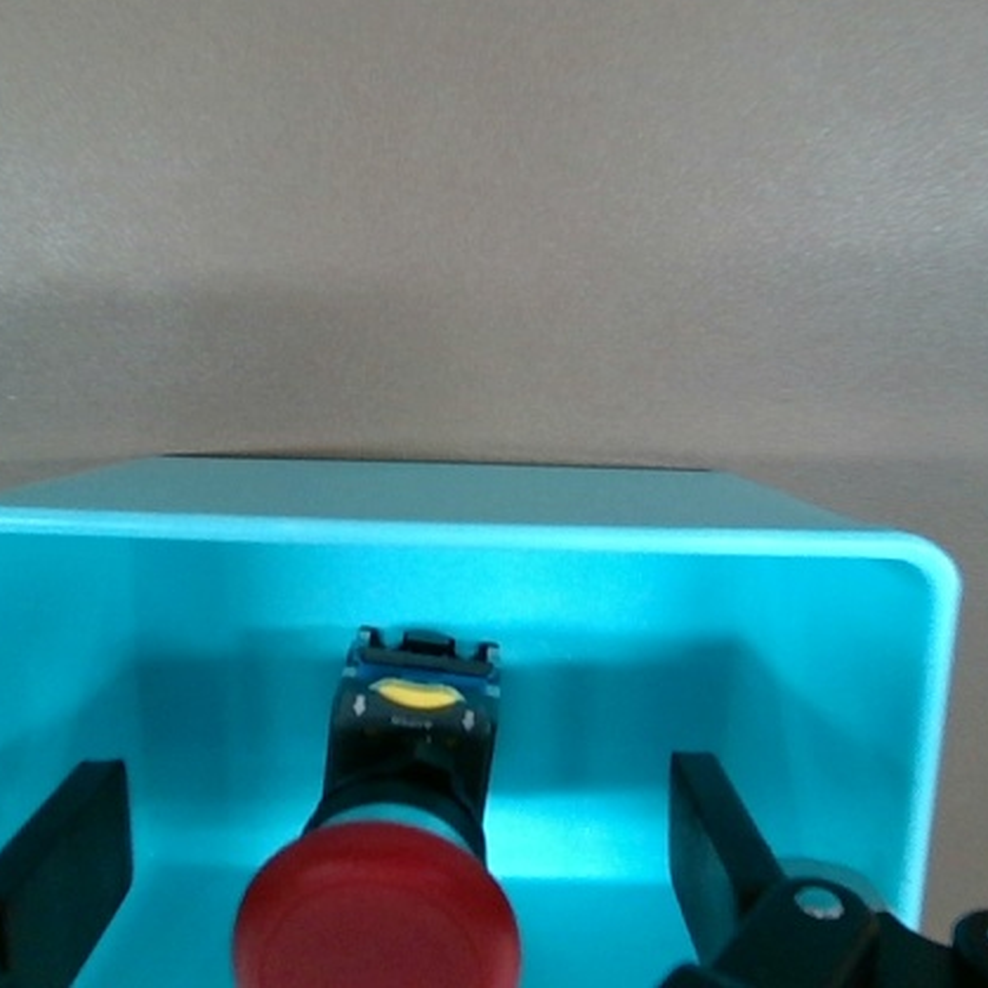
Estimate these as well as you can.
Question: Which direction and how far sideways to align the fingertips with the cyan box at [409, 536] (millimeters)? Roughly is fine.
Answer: Should be 4 mm to the right.

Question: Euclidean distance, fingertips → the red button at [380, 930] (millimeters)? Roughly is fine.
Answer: About 51 mm.

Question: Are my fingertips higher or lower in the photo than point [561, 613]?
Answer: The fingertips are lower in the photo.

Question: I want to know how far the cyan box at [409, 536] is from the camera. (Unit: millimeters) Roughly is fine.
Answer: About 116 mm.

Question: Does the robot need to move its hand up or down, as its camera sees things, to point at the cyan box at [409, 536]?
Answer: Nudge it up.

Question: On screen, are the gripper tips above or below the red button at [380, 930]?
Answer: The gripper tips appear above the red button at [380, 930] in the picture.

